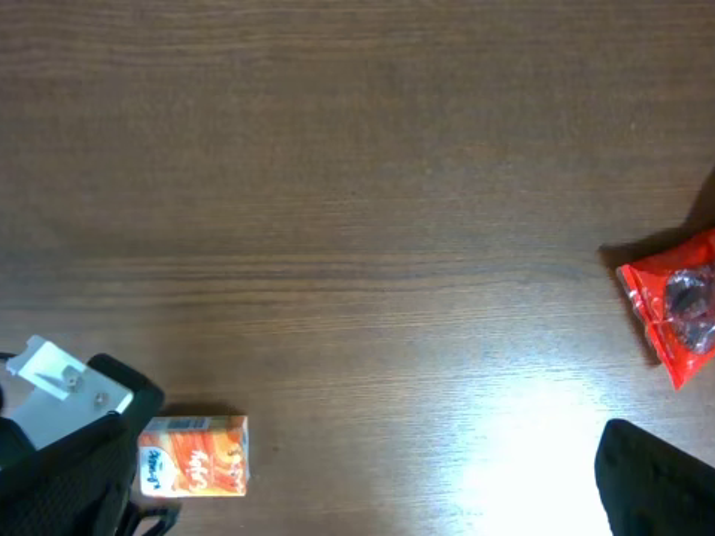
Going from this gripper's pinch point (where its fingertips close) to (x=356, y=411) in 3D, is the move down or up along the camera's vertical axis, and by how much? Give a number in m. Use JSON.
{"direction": "down", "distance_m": 0.077}

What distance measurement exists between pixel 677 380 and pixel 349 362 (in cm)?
25.5

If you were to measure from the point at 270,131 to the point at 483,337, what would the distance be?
0.726ft

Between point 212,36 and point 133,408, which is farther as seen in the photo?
point 212,36

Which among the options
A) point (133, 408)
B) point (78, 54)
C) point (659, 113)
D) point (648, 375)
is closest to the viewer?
point (133, 408)

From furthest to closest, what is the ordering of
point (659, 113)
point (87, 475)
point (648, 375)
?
point (648, 375) > point (659, 113) > point (87, 475)

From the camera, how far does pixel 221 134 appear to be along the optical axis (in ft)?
1.115

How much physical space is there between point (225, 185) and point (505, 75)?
0.713 ft

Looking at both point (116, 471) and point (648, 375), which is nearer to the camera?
point (116, 471)

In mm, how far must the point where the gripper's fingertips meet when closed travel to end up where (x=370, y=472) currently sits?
316

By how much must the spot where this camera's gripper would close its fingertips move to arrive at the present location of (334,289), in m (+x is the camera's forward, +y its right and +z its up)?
(0.266, -0.018, 0.018)

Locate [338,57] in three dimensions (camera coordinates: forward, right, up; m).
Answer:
(0.338, -0.013, 0.148)

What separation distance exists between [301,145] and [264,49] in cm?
6.9

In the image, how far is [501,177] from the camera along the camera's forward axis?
358 millimetres

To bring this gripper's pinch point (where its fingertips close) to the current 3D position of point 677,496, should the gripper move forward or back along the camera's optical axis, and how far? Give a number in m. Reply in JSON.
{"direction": "back", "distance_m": 0.024}

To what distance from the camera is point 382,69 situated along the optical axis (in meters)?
0.342

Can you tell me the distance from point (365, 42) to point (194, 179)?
15.5cm

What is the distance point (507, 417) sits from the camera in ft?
1.266

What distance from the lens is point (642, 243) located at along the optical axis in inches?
14.70

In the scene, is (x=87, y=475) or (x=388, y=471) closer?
(x=87, y=475)

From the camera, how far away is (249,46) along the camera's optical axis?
0.333 m

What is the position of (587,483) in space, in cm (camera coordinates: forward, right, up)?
(39.9, 19.3, -18.0)

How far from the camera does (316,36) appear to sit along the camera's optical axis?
0.336m

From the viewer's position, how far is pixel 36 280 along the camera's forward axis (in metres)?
0.345

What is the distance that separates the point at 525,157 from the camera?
35.7 centimetres

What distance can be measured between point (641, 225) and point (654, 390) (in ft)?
0.453

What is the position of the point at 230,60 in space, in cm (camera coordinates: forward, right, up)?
(33.4, -8.8, 14.4)
